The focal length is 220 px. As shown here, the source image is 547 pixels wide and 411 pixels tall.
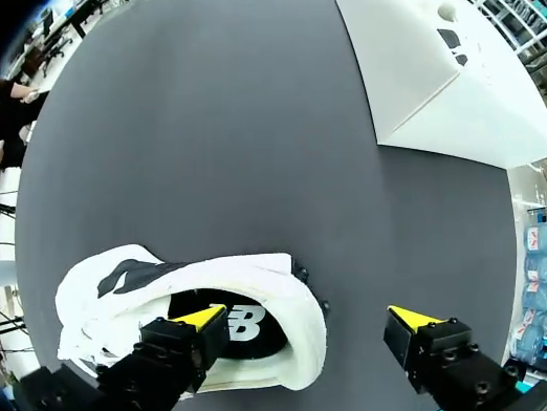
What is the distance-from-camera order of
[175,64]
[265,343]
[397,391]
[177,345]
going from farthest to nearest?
1. [175,64]
2. [397,391]
3. [265,343]
4. [177,345]

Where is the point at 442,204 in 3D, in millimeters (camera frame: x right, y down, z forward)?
(205, -6, 212)

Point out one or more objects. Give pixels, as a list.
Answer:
- shoe (168, 276)

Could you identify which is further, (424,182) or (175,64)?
(175,64)

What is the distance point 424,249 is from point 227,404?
11.42 inches

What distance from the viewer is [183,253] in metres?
0.20

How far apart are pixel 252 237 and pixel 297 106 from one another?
149 mm

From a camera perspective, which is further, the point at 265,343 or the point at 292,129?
the point at 292,129

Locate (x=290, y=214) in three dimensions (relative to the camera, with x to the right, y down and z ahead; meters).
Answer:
(0.016, 0.008, 0.207)

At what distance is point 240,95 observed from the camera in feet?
0.76

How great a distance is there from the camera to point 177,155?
0.710ft

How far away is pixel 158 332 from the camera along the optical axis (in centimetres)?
6.7

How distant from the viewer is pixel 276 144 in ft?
0.72

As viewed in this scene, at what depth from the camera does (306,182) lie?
21.2cm

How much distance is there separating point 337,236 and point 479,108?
18.3 cm

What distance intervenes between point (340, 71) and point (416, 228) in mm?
218

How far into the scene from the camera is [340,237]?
20.3 centimetres

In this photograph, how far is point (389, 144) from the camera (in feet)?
0.71
